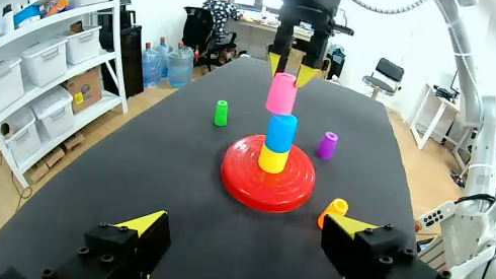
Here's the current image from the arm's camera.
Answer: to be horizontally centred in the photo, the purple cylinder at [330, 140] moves left.
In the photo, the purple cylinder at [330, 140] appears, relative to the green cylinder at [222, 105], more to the right.
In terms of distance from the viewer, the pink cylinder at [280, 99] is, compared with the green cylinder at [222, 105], closer.
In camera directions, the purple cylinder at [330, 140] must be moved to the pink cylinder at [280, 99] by 5 inches left, 2 inches up and 5 inches back.
